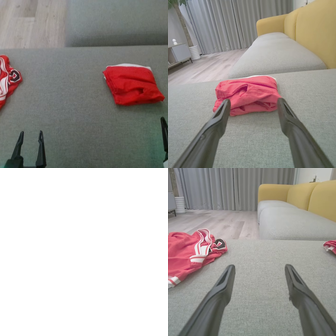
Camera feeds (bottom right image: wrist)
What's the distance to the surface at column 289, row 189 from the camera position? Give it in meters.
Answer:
2.58
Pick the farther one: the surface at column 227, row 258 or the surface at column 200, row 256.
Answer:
surface at column 227, row 258
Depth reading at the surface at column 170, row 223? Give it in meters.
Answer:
2.25
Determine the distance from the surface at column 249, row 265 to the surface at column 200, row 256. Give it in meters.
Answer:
0.11
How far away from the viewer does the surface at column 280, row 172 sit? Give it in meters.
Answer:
3.33
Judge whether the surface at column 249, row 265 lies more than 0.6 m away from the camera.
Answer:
no
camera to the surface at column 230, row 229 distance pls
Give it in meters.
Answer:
1.95
